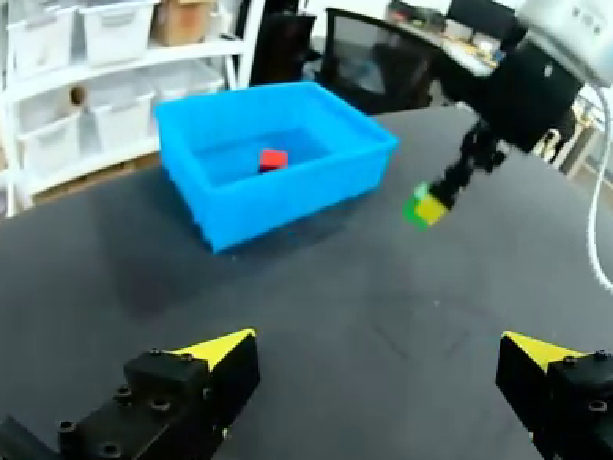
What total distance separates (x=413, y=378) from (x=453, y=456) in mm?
71

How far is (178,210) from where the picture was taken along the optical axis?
1.040ft

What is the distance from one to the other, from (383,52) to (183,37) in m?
0.798

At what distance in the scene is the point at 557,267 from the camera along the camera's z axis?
36.0cm

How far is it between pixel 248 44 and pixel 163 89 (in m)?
0.427

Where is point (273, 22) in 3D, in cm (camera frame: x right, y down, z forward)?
(-21.1, -99.7, 139.9)

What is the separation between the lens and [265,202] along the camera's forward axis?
0.946ft

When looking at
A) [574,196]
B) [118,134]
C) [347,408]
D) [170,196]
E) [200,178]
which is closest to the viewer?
[347,408]

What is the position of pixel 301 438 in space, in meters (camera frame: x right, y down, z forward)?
(-0.010, 0.136, 0.187)

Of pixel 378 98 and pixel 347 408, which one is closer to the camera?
pixel 347 408

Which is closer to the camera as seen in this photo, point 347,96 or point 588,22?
point 588,22

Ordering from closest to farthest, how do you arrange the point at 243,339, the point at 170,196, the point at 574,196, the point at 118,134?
1. the point at 243,339
2. the point at 170,196
3. the point at 574,196
4. the point at 118,134

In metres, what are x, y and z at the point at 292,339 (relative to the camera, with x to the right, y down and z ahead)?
(-0.013, 0.082, 0.243)

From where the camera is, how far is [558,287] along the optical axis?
1.085 ft

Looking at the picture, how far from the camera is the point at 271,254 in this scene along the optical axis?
301 millimetres

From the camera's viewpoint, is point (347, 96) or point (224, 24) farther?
point (224, 24)

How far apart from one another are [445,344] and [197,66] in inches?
64.89

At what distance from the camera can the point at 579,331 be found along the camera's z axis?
0.919 ft

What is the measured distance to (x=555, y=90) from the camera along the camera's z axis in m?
0.165

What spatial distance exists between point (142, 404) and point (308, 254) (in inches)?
9.78

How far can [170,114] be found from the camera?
330 millimetres

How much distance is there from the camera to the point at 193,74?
1.429 m

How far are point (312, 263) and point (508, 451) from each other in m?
0.237
